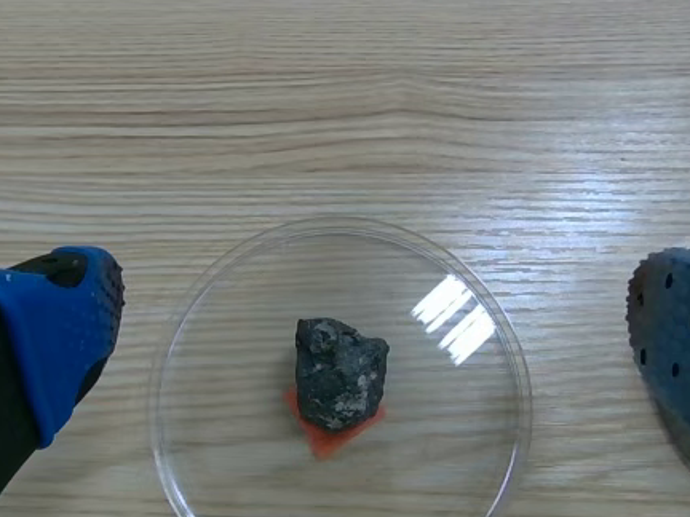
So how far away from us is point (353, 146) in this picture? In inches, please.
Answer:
7.5 in from the camera.
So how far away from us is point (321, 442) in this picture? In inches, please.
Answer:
6.3 in from the camera.
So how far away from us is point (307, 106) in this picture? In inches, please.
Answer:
7.6 in from the camera.
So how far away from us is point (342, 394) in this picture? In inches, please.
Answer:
5.9 in from the camera.
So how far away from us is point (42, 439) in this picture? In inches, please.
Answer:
3.7 in from the camera.
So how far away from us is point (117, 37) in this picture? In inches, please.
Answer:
7.9 in from the camera.
